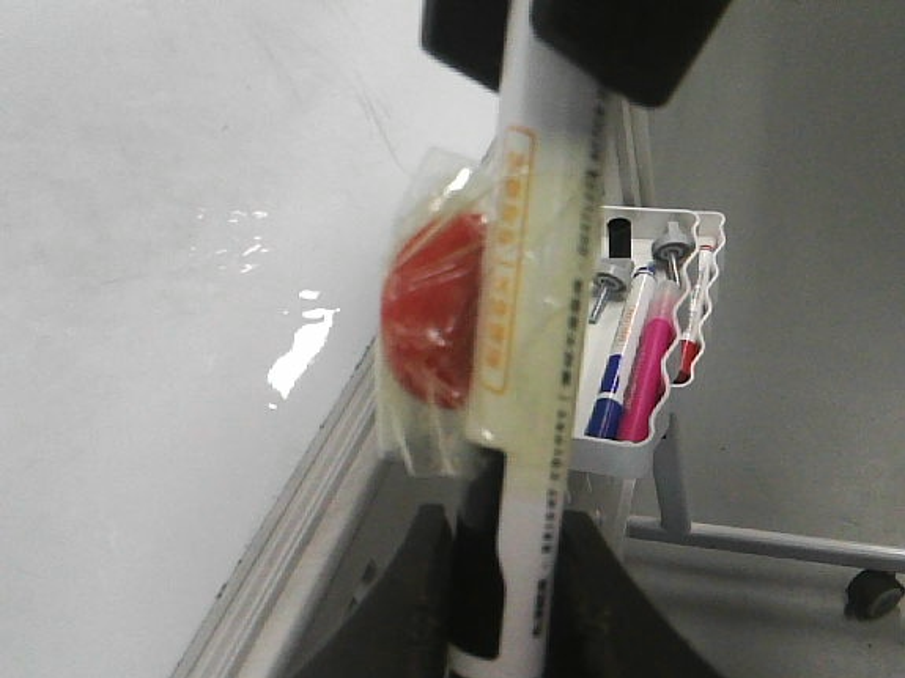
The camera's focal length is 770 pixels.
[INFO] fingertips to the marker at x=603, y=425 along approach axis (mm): 261
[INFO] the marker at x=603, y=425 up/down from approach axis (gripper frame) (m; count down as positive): 0.106
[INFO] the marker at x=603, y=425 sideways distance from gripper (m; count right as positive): 0.055
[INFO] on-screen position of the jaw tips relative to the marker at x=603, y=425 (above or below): below
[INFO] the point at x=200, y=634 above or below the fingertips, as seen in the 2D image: below
